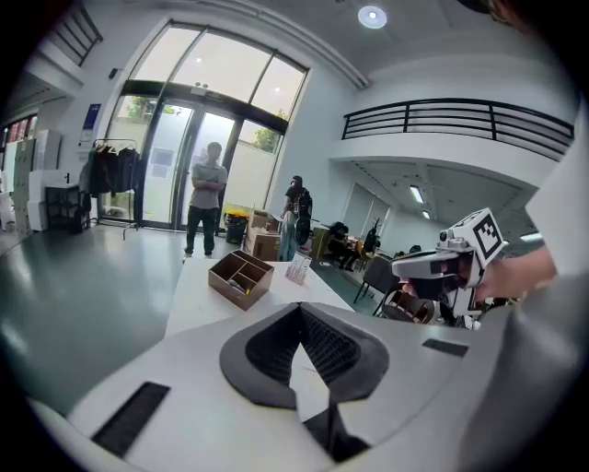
Is it the spot at pixel (292, 159) or the spot at pixel (200, 164) that's closer to the camera? the spot at pixel (200, 164)
How far back from the lens is the spot at pixel (348, 174) (metres)? Somewhere near 3.65m.
Depth to the spot at pixel (352, 253), please. Report lengths in metres. It's about 3.76m away.
i need the depth for the spot at pixel (209, 141)
Report lengths in metres. Approximately 2.07m.
